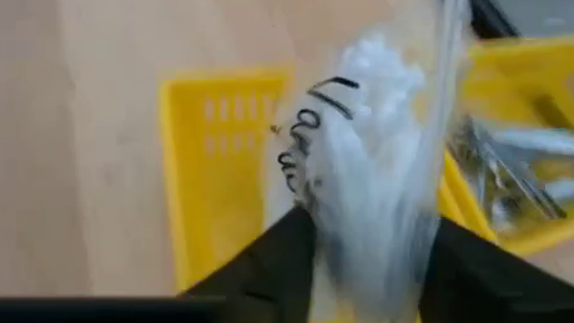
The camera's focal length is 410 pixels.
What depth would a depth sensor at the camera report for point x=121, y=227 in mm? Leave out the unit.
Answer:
197
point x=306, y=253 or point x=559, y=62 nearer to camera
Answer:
point x=306, y=253
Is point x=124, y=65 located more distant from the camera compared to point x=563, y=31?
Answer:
No
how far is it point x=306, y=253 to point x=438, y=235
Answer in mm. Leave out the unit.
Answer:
27
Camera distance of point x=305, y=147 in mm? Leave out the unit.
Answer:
102
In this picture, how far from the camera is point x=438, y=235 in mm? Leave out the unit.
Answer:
81
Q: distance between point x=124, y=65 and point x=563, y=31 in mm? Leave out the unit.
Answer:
2215
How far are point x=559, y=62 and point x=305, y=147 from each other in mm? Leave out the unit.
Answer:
240
